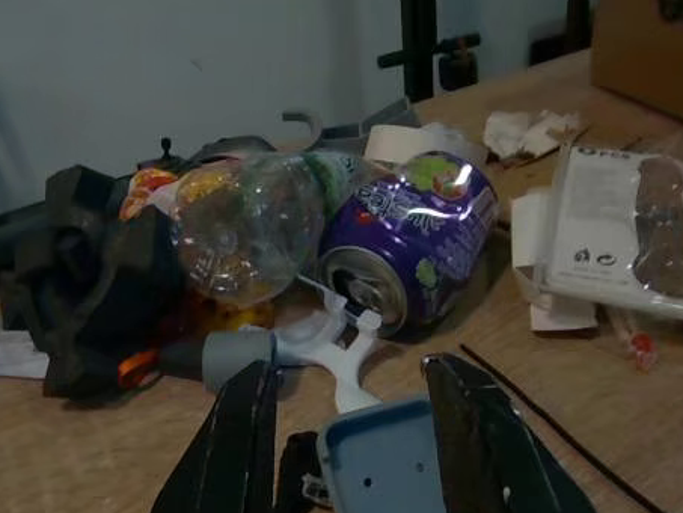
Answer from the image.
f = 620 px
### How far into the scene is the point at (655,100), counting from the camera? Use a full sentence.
From the lens, the point at (655,100) is about 477 mm away.

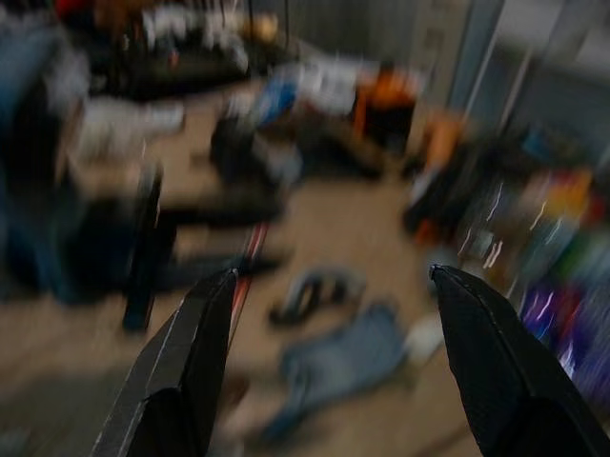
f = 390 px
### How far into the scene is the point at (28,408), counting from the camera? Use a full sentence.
From the lens, the point at (28,408) is about 255 mm away.

